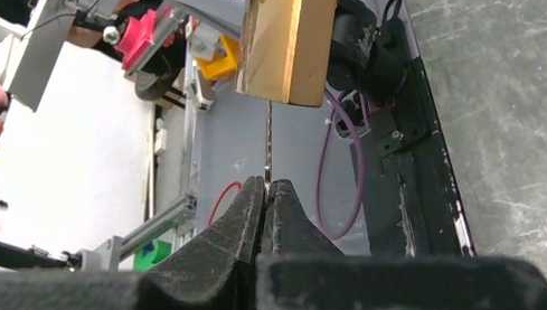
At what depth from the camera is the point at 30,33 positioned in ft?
2.787

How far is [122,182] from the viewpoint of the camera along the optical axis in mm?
2945

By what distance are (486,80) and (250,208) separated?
1.547 ft

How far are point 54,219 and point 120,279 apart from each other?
2800 mm

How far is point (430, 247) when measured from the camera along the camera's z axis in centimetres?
49.6

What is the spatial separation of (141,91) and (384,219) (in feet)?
4.866

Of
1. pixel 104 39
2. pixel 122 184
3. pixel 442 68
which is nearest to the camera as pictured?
pixel 442 68

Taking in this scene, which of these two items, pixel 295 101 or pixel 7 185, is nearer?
pixel 295 101

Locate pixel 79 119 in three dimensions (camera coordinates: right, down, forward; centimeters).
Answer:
(-116.2, -21.8, 294.8)

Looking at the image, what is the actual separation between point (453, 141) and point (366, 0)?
307mm

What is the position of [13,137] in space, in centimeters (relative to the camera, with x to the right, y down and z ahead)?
(-139.8, -9.9, 265.4)

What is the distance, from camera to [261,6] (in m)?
0.130

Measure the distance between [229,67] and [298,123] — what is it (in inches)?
10.33

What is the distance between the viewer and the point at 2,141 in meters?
2.608

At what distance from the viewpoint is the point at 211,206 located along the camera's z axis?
2.868ft

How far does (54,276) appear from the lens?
3.4cm

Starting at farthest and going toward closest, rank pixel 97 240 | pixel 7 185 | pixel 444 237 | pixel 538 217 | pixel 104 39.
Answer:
1. pixel 97 240
2. pixel 7 185
3. pixel 104 39
4. pixel 444 237
5. pixel 538 217

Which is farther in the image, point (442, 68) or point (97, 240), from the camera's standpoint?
point (97, 240)

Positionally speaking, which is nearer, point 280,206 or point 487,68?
point 280,206

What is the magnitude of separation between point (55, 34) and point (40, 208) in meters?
1.868

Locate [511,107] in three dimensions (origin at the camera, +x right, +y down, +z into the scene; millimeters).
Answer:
(240, -47, 476)

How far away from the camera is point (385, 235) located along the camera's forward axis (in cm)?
54.2

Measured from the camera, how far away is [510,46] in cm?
50.1
